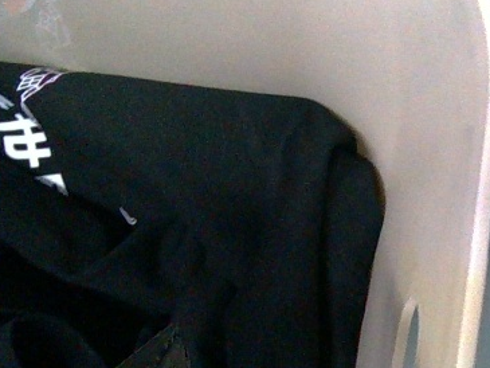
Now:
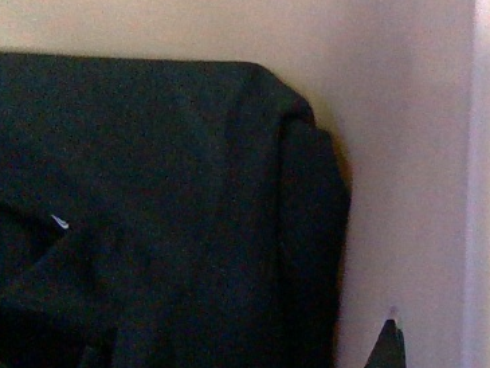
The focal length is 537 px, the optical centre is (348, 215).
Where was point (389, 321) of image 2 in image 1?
on the gripper
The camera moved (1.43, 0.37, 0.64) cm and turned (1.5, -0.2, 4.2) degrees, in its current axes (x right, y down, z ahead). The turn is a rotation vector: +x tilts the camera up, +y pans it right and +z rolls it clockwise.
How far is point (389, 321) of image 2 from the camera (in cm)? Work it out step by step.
Match in image 1: it moves with the camera, so can't triangulate
Depth by eye ≈ 9.5 cm
